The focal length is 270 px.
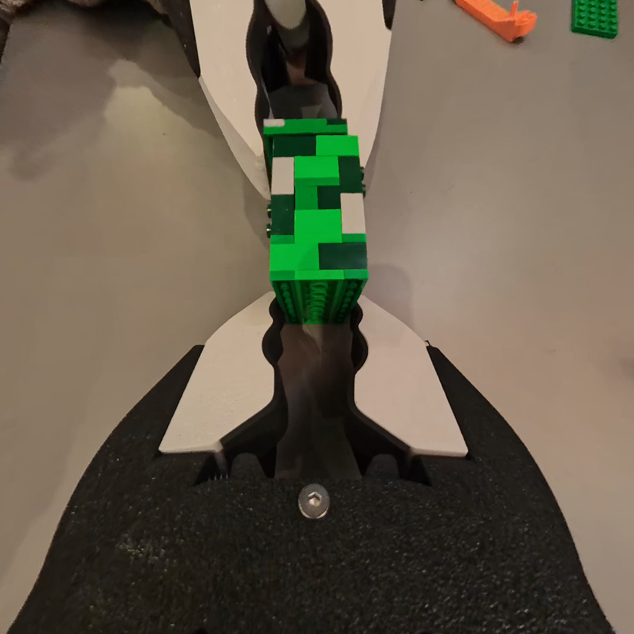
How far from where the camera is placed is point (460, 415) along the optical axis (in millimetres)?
69

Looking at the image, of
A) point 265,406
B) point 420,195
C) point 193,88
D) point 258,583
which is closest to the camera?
point 258,583

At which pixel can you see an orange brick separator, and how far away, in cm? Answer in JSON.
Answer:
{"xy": [497, 20], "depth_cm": 20.3}

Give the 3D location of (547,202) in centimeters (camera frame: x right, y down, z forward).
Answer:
(14.6, -7.3, 16.9)

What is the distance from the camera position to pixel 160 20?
20.9 centimetres

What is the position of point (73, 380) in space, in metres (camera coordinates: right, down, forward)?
(-0.126, 0.033, 0.137)

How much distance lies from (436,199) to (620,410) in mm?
149

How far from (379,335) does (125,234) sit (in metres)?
0.162

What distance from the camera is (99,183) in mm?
169

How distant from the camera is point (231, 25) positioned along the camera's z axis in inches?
4.24

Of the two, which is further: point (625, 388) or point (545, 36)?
point (545, 36)

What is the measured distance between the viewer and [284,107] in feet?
0.614

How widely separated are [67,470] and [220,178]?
178mm

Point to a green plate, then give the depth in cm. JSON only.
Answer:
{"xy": [595, 17], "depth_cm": 20.7}

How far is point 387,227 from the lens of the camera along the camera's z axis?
0.536 feet

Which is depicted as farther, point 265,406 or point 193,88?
point 193,88

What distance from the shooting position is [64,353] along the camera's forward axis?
0.463 ft

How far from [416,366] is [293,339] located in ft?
0.245

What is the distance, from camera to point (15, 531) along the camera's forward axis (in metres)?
0.120
